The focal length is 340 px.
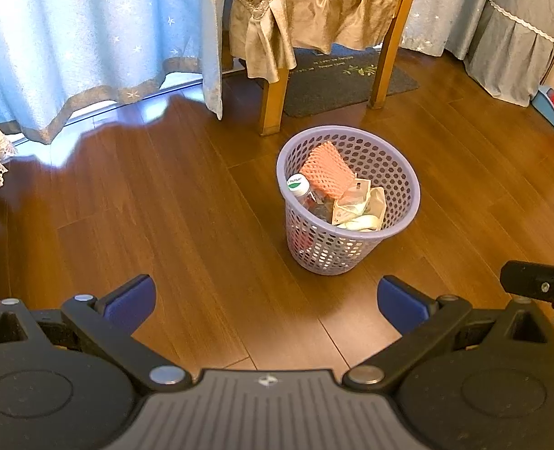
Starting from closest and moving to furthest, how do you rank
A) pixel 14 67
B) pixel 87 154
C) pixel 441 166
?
pixel 14 67
pixel 87 154
pixel 441 166

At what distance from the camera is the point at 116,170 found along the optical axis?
0.710m

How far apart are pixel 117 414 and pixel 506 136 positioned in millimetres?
1303

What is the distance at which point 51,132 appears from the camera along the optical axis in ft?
2.195

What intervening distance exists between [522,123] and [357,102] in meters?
0.758

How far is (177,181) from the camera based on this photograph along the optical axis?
713 millimetres

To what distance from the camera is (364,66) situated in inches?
41.59

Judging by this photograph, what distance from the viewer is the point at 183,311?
0.571 meters

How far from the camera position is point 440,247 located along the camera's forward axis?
703 millimetres

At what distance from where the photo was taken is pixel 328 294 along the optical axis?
0.620 m

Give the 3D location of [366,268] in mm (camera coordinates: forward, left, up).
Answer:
(657, -177, -88)

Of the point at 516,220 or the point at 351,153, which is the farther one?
the point at 516,220

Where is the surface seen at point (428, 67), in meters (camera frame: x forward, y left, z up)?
(1.145, -0.607, 0.609)

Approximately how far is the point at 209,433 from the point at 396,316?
0.091 meters

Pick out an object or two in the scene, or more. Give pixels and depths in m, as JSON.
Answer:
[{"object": "bottle", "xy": [301, 187], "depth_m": 0.503}]

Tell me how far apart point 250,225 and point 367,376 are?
2.023ft

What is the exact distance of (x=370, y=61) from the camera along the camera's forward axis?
1.084m

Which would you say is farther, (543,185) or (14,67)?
(543,185)
